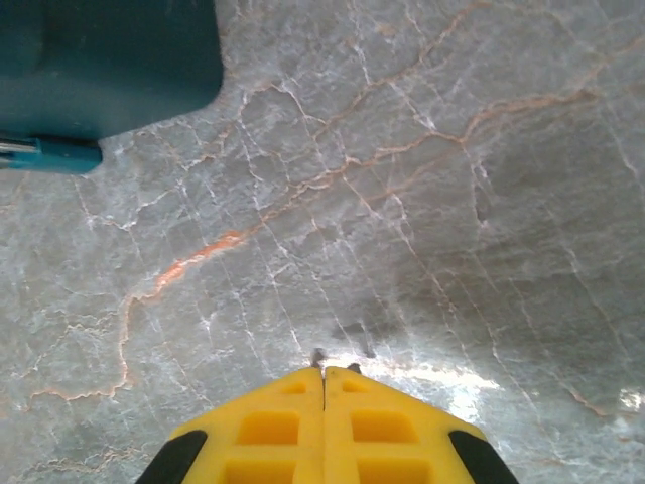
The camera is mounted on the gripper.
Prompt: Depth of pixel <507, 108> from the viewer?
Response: 9.9 cm

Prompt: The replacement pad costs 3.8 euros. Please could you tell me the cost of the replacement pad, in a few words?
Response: 3.8 euros

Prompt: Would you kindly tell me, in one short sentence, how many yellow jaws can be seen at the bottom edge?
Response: There are two yellow jaws.

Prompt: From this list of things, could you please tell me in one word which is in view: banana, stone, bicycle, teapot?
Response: Stone

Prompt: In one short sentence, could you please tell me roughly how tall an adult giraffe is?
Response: An adult giraffe is roughly 4.5 to 5.5 metres tall.

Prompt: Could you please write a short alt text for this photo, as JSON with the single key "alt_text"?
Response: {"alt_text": "A yellow gripper over a grey veined stone surface, with a dark teal object at the top left."}

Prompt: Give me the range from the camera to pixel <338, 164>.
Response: 12.2 cm

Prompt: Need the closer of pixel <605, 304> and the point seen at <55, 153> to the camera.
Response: Pixel <605, 304>

